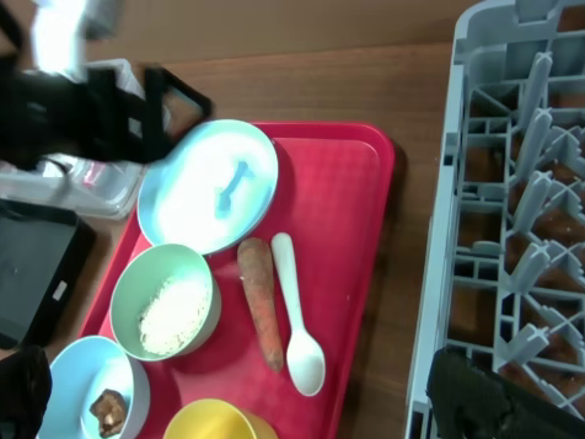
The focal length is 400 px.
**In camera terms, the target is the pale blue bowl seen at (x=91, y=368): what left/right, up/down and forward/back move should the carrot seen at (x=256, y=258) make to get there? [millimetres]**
174 millimeters to the left / 120 millimeters down / 35 millimeters forward

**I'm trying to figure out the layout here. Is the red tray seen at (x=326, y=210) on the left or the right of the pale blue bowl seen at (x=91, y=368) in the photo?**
Right

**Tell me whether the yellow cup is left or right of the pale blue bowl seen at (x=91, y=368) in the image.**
Right

